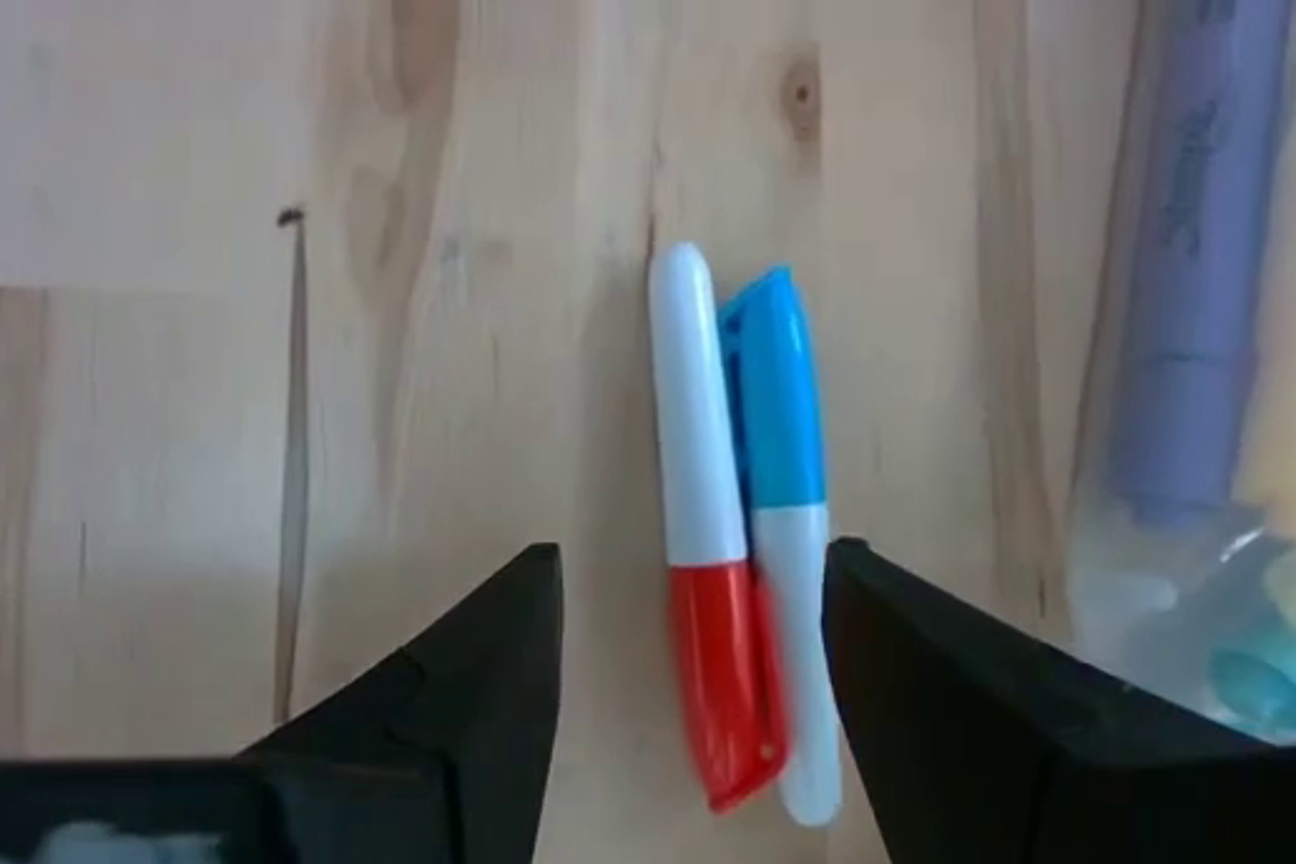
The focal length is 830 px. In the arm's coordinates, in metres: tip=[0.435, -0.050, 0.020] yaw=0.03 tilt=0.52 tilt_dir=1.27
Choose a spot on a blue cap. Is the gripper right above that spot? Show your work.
Blue cap: pixel (777, 478)
Going straight down, the gripper lands at: (677, 586)
Offset right in the image ≈ 0.016 m
Offset up in the image ≈ 0.017 m
Image right, in the arm's axes = (cos(yaw), sin(yaw)) = (cos(0.03), sin(0.03)) = (1.000, 0.030)
Image up, in the arm's axes = (-sin(yaw), cos(yaw)) = (-0.030, 1.000)
Move = offset right * image right + offset up * image up = 0.016 * (1.000, 0.030) + 0.017 * (-0.030, 1.000) = (0.015, 0.017) m
New position = tip + move = (0.435, -0.050) + (0.015, 0.017) = (0.450, -0.033) m
Length of the move = sqrt(0.015^2 + 0.017^2) = 0.023 m
Lined up (within 0.02 m)? 0.023 >= 0.02, so no
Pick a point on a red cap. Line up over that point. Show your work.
Red cap: pixel (696, 604)
Going straight down, the gripper lands at: (677, 586)
Offset right in the image ≈ 0.003 m
Offset up in the image ≈ -0.003 m
Image right, in the arm's axes = (cos(yaw), sin(yaw)) = (cos(0.03), sin(0.03)) = (1.000, 0.030)
Image up, in the arm's axes = (-sin(yaw), cos(yaw)) = (-0.030, 1.000)
Move = offset right * image right + offset up * image up = 0.003 * (1.000, 0.030) + (-0.003) * (-0.030, 1.000) = (0.003, -0.003) m
New position = tip + move = (0.435, -0.050) + (0.003, -0.003) = (0.438, -0.053) m
Length of the move = sqrt(0.003^2 + (-0.003)^2) = 0.004 m
Already lined up (within 0.02 m)? 0.004 < 0.02, so yes
